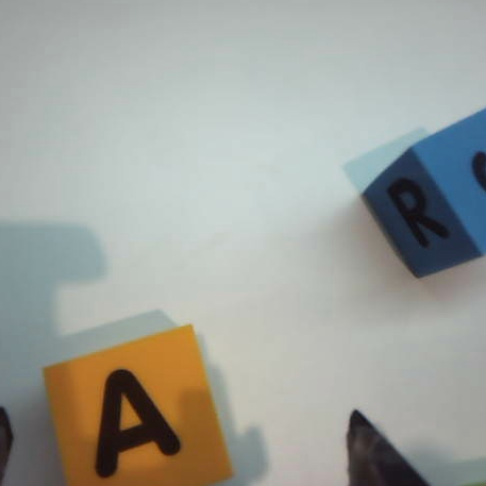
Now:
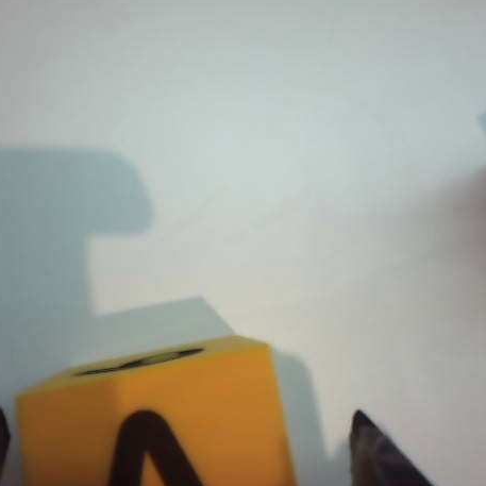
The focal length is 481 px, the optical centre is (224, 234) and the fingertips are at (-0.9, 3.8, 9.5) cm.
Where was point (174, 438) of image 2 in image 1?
[138, 384]
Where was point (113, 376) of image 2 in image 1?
[100, 352]
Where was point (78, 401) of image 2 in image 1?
[80, 367]
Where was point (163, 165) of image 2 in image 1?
[121, 221]
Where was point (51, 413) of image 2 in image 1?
[64, 376]
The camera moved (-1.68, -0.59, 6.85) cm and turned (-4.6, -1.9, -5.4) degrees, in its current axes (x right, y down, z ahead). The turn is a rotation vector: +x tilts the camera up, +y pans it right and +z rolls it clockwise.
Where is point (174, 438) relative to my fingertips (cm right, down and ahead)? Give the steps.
In image 1: (138, 384)
Lens distortion: small
Corrected for the turn = (138, 384) rotated by (4.6, 1.9, 5.4) degrees = (144, 334)
Shift in y = 334 - 438 = -104 px
Pixels from centre = 334 - 234 = 100 px
Depth = (focal length · move down - pixels from centre · move ahead) / shift = (481 · (-0.59) - 100 · 6.85) / (-104) = (-283.79 - 685) / (-104) = -968.79 / (-104) = 9.3 cm
Right of the camera = (x - centre x) · depth / focal length = (174 - 224) · 9.3 / 481 = -1.0 cm
Down from the camera = (y - centre y) · depth / focal length = (438 - 234) · 9.3 / 481 = 3.9 cm
From the fingertips = (right, down, depth) - fingertips = (-1.0, 3.9, 9.3) - (-0.9, 3.8, 9.5) = (-0.1, 0.1, -0.2) cm
If I closed now, would that point be between the fingertips? yes
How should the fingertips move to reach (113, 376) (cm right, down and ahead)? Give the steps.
In image 1: (100, 352)
Lens distortion: small
Corrected for the turn = (100, 352) rotated by (4.6, 1.9, 5.4) degrees = (110, 300)
Shift in y = 300 - 376 = -76 px
Pixels from centre = 300 - 234 = 66 px
Depth = (focal length · move down - pixels from centre · move ahead) / shift = (481 · (-0.59) - 66 · 6.85) / (-76) = (-283.79 - 452.1) / (-76) = -735.89 / (-76) = 9.7 cm
Right of the camera = (x - centre x) · depth / focal length = (113 - 224) · 9.7 / 481 = -2.2 cm
Down from the camera = (y - centre y) · depth / focal length = (376 - 234) · 9.7 / 481 = 2.9 cm
From the fingertips = (right, down, depth) - fingertips = (-2.2, 2.9, 9.7) - (-0.9, 3.8, 9.5) = (-1.3, -0.9, 0.2) cm
If I closed now, would that point be between the fingertips? maybe
